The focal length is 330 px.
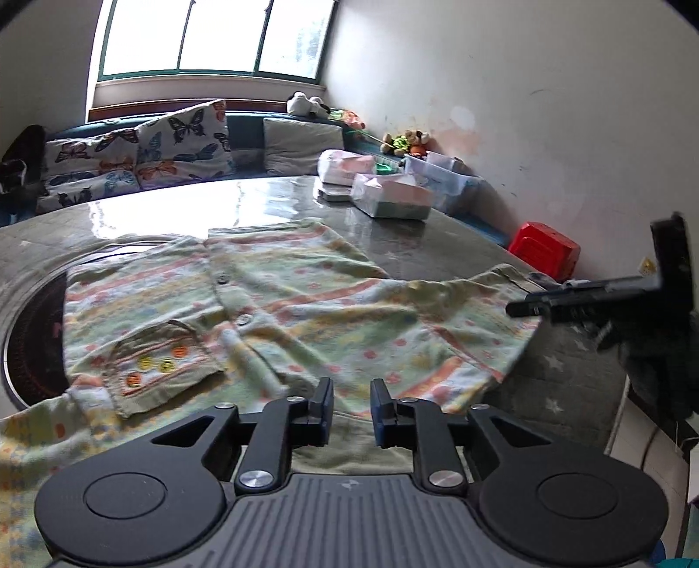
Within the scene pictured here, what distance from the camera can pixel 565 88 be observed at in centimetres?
116.0

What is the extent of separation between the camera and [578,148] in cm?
124.4

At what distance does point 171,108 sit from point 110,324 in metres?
2.313

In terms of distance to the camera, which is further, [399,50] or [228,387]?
[399,50]

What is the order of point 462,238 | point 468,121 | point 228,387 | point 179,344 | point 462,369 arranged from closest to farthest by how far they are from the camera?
point 228,387, point 179,344, point 462,369, point 462,238, point 468,121

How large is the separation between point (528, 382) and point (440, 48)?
2327mm

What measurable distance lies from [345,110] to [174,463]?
2.822 m

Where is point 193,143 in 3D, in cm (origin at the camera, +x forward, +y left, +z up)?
(151.8, 90.6, 93.7)

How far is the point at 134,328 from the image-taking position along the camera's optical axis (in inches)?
8.64

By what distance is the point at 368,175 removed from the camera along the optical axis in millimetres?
529

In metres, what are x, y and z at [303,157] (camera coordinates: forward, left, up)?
(1.958, 0.319, 0.988)

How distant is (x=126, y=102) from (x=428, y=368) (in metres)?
2.733

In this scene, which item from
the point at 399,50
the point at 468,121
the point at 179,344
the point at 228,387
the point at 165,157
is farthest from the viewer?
the point at 399,50

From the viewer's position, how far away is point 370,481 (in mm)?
61

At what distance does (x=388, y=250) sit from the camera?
1.423 feet

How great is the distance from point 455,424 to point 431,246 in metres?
0.417

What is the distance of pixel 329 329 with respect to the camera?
0.865ft

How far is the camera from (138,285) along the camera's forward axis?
26.6 cm

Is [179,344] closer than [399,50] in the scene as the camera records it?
Yes

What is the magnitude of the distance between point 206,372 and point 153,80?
2699 millimetres

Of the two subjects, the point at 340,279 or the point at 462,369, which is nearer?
the point at 462,369

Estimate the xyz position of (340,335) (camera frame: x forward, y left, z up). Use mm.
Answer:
(260, 9, -22)

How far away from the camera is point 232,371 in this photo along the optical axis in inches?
8.30
